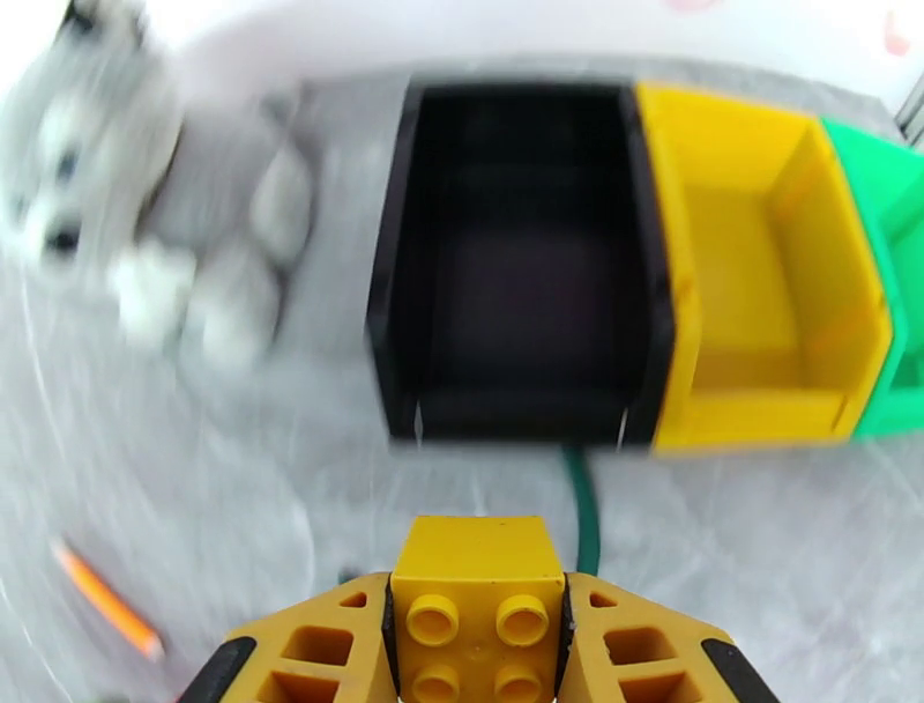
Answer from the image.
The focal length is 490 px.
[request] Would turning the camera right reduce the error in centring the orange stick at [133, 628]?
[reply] no
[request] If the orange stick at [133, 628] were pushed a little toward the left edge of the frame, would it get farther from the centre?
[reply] yes
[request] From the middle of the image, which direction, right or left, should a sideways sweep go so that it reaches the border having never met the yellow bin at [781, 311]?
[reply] left
